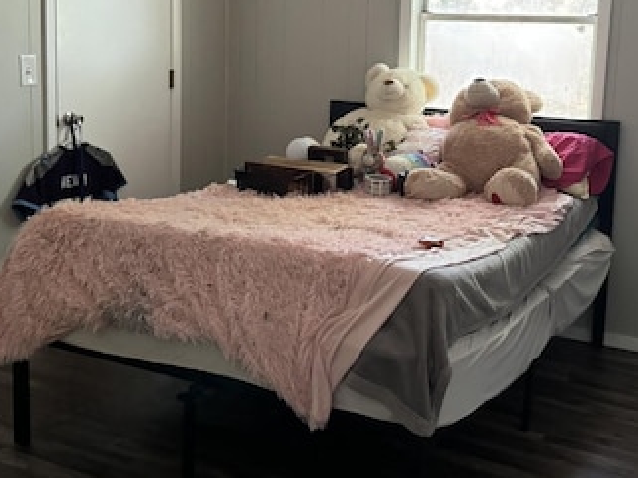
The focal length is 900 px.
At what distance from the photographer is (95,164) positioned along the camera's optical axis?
4012 millimetres

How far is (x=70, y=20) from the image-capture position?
12.5ft

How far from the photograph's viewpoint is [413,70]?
4.15 metres

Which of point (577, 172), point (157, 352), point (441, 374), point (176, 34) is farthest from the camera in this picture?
point (176, 34)

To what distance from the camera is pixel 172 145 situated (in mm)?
4472

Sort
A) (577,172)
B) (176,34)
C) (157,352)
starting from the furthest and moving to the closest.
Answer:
(176,34) > (577,172) > (157,352)

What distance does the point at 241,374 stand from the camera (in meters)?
2.50

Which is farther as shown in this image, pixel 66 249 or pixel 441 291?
pixel 66 249

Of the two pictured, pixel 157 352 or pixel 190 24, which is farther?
pixel 190 24

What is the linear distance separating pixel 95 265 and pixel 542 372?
188 cm

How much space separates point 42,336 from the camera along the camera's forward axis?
2794 mm

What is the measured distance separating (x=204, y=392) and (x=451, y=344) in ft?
2.59

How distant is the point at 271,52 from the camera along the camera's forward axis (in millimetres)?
4608

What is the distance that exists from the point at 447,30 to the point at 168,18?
133 centimetres

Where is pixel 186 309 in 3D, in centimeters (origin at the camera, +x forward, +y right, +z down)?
(254, -36, 19)

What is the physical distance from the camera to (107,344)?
2776 mm

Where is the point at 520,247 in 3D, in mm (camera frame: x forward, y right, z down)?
(2780, 623, 26)

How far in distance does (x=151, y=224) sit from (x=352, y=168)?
116 cm

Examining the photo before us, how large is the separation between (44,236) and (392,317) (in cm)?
116

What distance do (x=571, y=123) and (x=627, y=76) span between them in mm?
305

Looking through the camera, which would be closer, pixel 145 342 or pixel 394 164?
pixel 145 342

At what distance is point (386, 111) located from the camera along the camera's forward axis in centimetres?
397

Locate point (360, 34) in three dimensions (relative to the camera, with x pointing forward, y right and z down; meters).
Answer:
(4.31, 0.20, -0.99)
